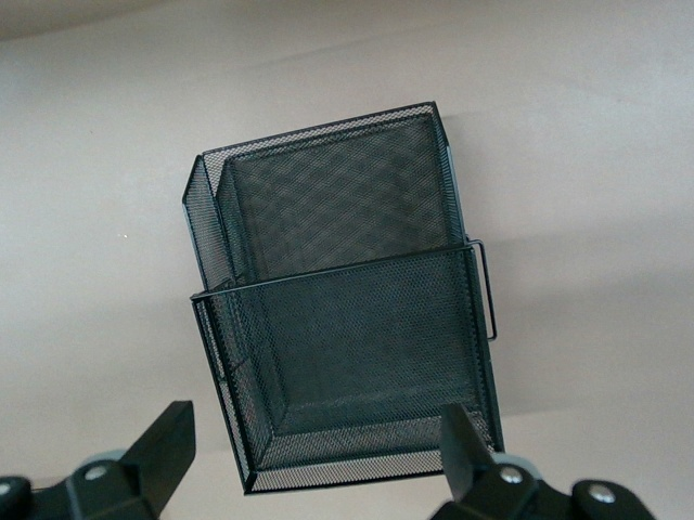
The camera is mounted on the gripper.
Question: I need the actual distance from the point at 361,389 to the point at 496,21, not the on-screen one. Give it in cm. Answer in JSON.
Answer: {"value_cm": 45.1}

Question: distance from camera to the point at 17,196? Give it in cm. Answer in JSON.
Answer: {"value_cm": 53.6}

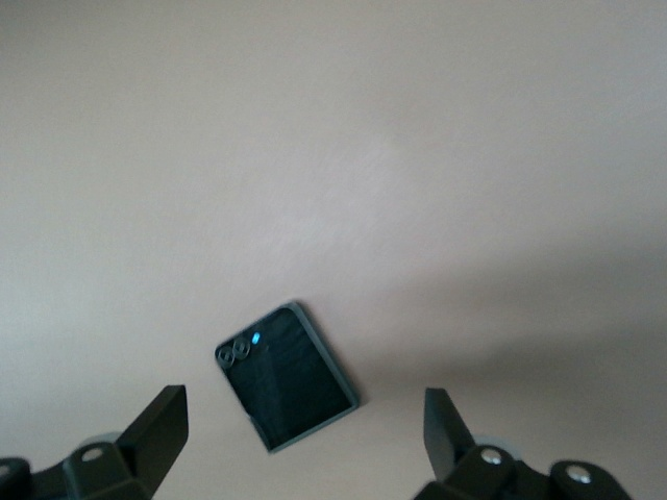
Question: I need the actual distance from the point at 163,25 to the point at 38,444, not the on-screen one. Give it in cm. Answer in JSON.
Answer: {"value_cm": 35.4}

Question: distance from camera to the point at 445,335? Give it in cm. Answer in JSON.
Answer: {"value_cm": 26.1}

